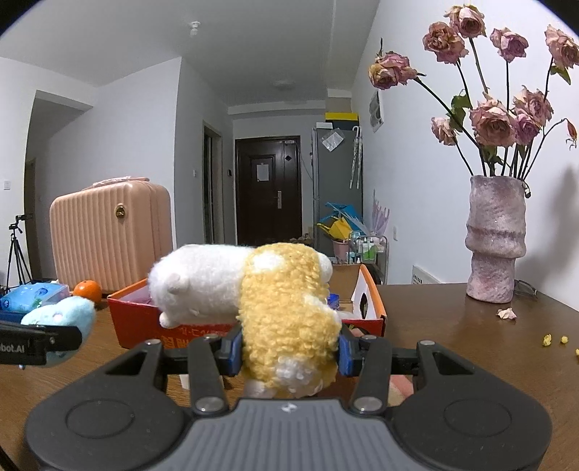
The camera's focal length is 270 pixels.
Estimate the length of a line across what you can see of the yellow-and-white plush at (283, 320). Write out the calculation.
Real size ≈ 4.6 cm
Endpoints: (241, 324), (339, 315)
Size in pixels = √((339 - 241)² + (324 - 315)²) = 98 px
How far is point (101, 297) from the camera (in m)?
0.434
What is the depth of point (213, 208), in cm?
385.4
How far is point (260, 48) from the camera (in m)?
2.296
